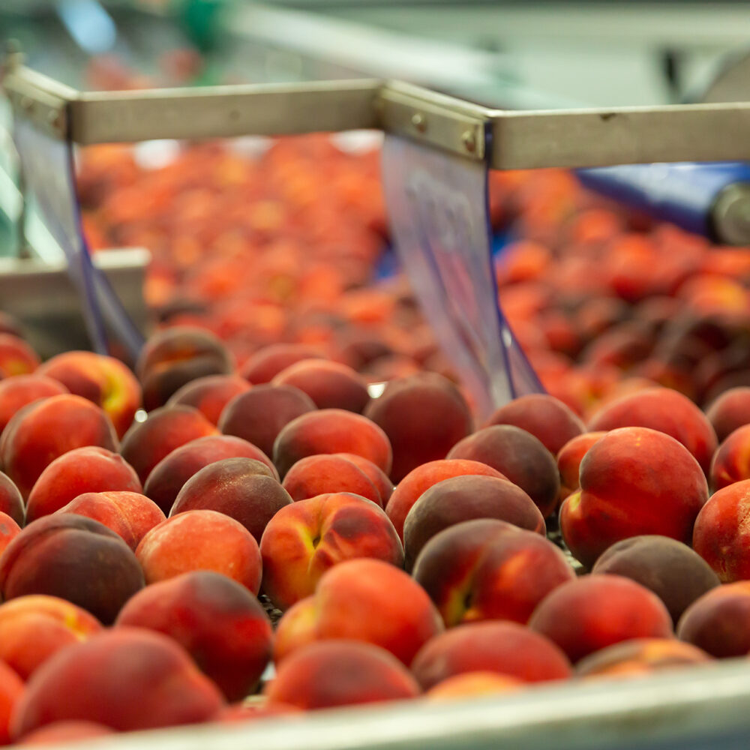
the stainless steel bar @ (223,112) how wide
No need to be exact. 3 cm.
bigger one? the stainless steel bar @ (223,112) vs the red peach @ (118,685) The stainless steel bar.
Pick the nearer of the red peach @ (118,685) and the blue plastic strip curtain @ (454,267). The red peach.
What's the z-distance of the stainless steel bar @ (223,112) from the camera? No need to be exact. 107 cm.
